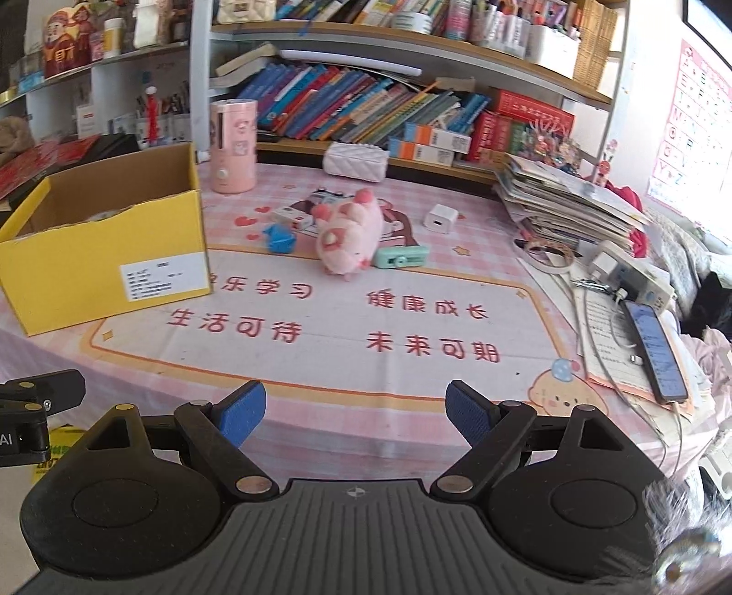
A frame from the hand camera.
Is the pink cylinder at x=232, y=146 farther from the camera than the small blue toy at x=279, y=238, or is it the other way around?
pink cylinder
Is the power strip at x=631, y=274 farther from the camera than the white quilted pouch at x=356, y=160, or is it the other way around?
white quilted pouch
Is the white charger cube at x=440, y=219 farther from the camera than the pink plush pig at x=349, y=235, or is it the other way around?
white charger cube
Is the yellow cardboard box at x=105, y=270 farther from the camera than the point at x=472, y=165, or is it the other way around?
point at x=472, y=165
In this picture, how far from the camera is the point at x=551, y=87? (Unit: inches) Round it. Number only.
24
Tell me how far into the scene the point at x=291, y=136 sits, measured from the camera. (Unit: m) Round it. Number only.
0.73
